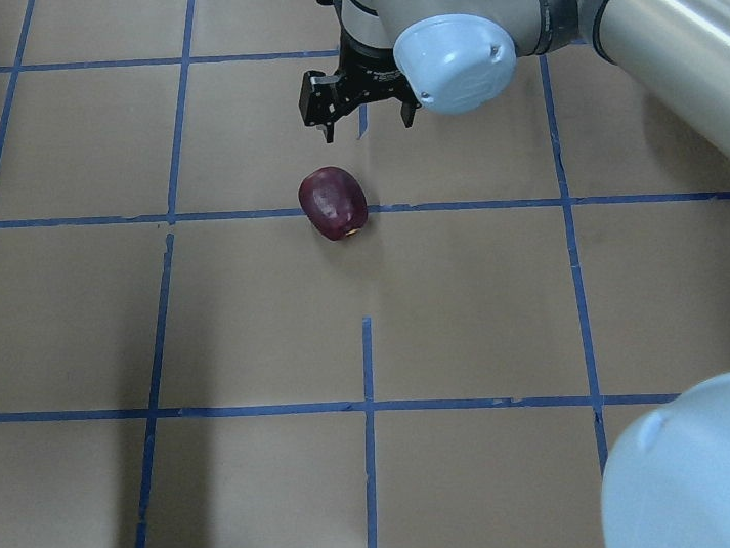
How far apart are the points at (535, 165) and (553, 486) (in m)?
0.379
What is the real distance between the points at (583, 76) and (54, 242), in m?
0.713
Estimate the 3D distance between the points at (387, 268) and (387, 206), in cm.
8.4
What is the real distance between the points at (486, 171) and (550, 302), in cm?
18.3
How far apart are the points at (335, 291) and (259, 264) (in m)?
0.099
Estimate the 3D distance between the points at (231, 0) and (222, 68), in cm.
11.9
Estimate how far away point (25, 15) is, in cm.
104.4
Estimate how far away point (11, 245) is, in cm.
89.4
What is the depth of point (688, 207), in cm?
86.3
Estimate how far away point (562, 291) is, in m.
0.828
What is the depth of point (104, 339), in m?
0.834
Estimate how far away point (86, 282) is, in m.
0.866
